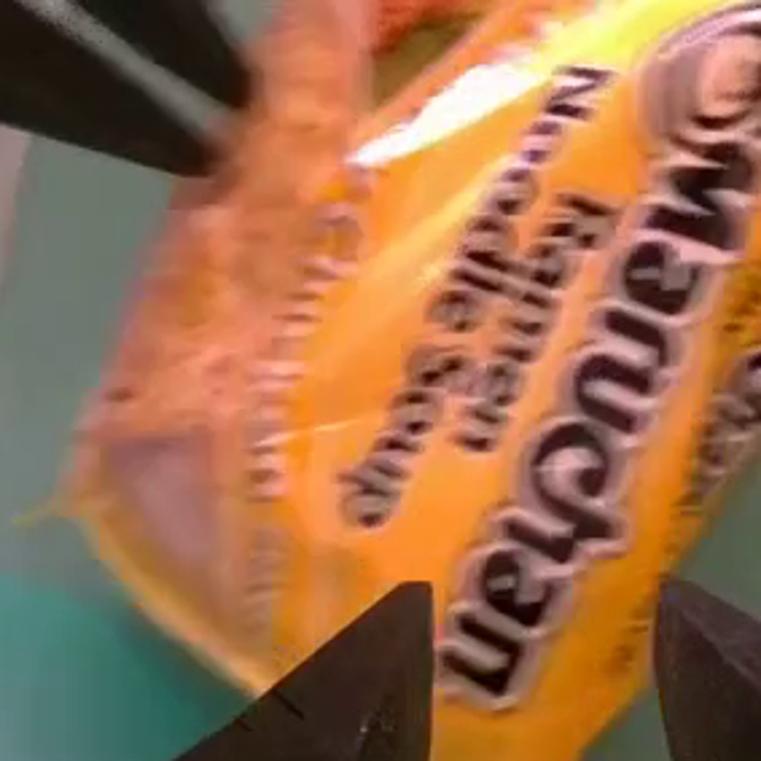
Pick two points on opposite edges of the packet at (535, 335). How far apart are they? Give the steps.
Real size ~ 9.4 cm
Endpoints: (225, 156), (747, 458)
Size in the image = sqrt((747 - 225)**2 + (458 - 156)**2) = 603 px
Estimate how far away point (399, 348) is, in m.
0.12
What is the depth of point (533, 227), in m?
0.12
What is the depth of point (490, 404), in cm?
12.2
